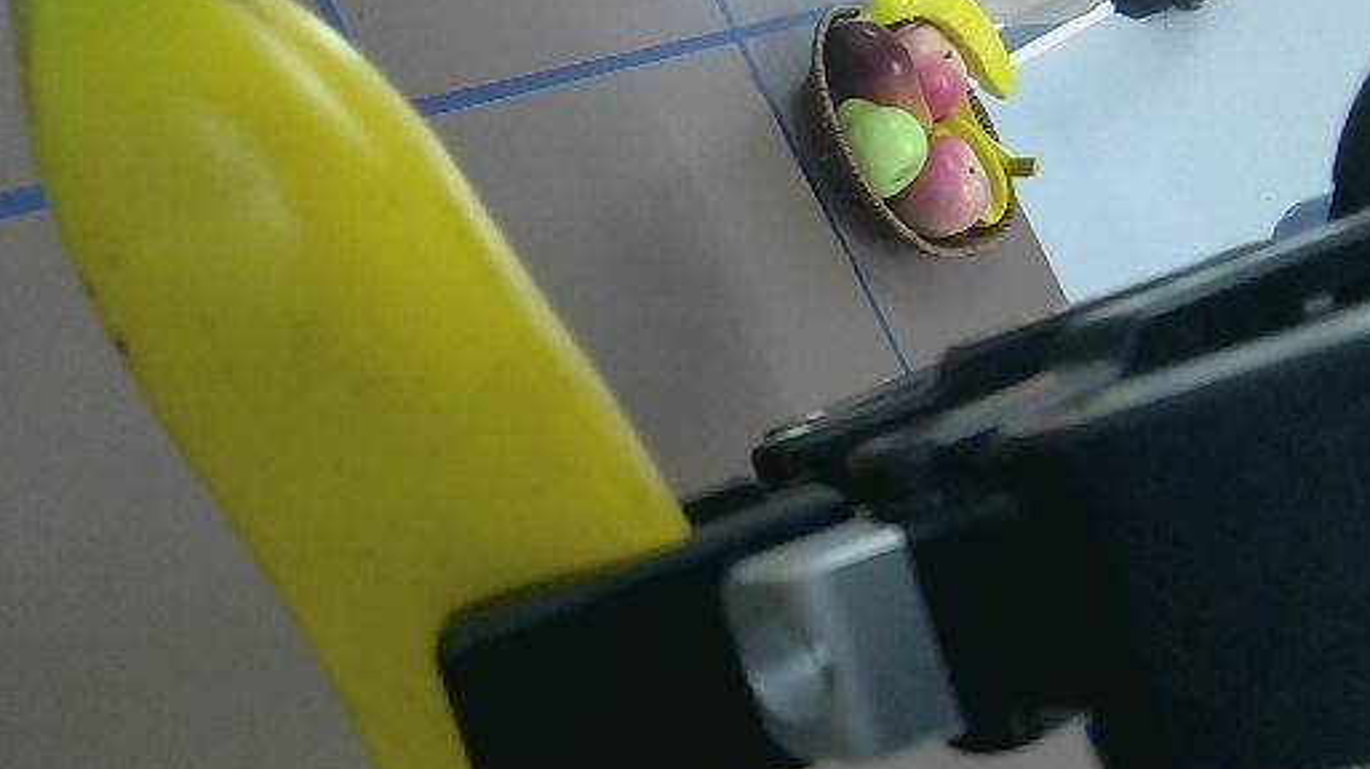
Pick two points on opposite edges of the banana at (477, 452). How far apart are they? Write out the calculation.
Actual size ≈ 3.4 cm
Edges: (266, 567), (602, 385)
Size in the image = √((602 - 266)² + (567 - 385)²) = 382 px
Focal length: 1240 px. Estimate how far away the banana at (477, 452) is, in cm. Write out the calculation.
Depth = focal length × actual size / size in the image = 1240 × 3.4 / 382 = 11.0 cm
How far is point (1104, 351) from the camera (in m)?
0.096
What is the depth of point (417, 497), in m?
0.106
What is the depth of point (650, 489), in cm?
11.0
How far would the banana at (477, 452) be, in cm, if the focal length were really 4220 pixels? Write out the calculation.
Depth = focal length × actual size / size in the image = 4220 × 3.4 / 382 = 37.6 cm
